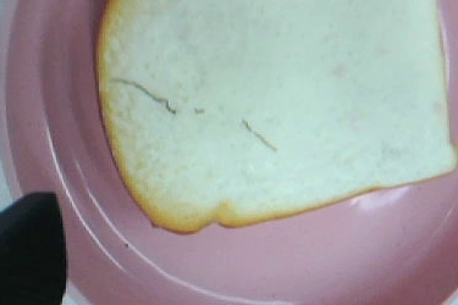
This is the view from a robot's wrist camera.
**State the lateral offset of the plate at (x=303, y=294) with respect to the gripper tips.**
0.6 in right, approximately.

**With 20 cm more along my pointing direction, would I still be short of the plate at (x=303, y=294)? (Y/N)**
N

